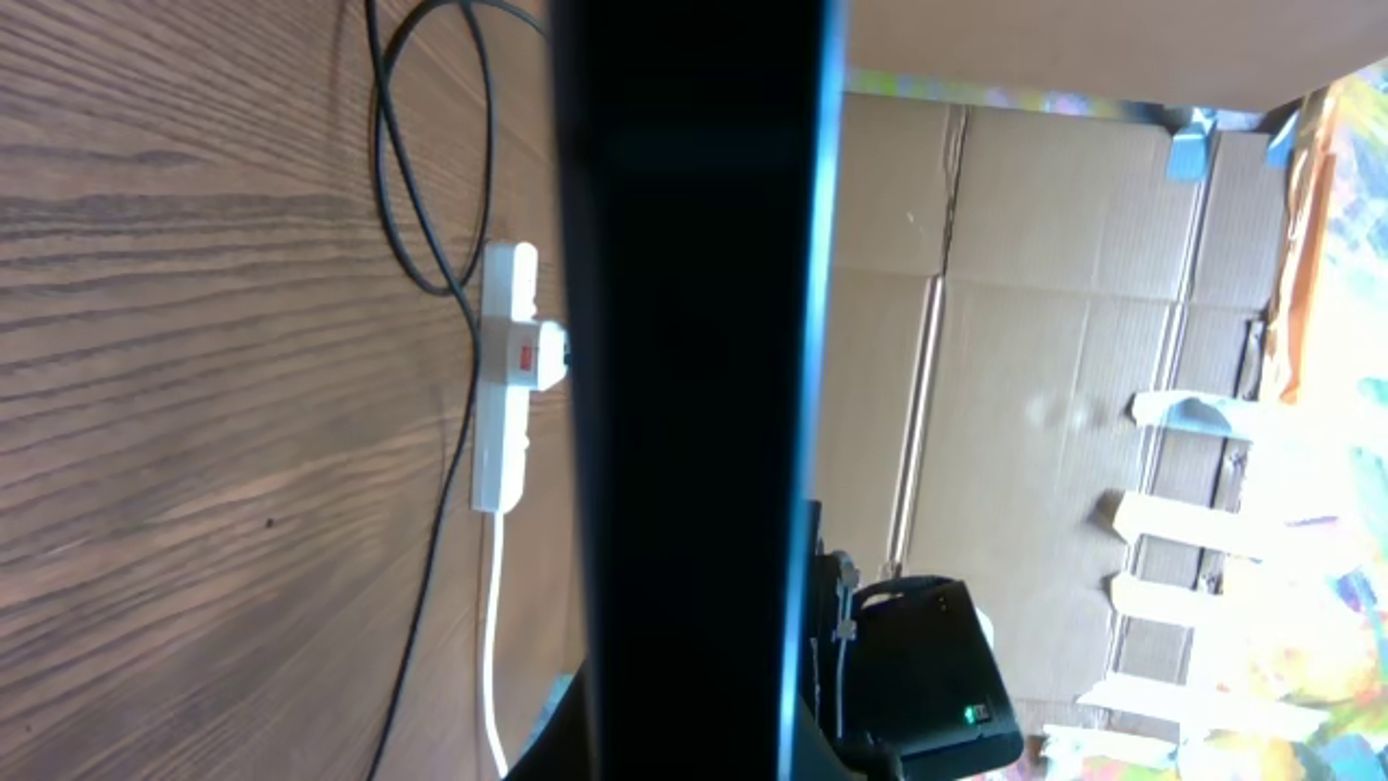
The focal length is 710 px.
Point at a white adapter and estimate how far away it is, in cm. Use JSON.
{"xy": [523, 346], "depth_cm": 50.4}
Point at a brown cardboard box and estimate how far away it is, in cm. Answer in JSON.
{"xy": [1193, 53], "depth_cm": 66.2}
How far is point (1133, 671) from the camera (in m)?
0.94
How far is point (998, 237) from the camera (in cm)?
87.6
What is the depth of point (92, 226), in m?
0.20
